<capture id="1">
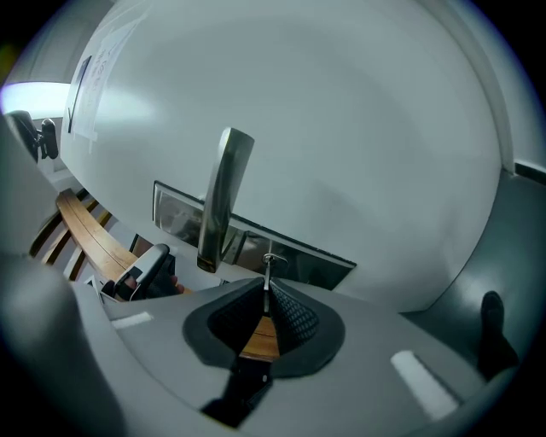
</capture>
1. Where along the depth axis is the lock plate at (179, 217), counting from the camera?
15.9 centimeters
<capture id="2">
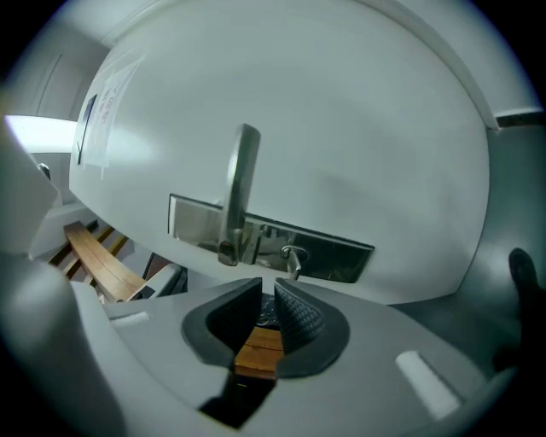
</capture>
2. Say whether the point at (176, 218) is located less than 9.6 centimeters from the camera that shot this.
no
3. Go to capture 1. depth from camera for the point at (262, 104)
11.2 centimeters
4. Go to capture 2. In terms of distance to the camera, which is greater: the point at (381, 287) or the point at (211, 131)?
the point at (381, 287)
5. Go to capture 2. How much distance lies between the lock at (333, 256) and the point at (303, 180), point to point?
11.6 centimeters
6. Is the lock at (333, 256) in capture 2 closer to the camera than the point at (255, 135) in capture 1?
no
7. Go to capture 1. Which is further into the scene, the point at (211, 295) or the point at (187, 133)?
the point at (187, 133)
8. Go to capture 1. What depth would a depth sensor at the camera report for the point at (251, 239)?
16.5 centimeters
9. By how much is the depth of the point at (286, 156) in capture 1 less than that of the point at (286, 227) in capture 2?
3.7 centimeters
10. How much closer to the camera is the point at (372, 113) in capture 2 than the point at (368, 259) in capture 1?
5.1 centimeters
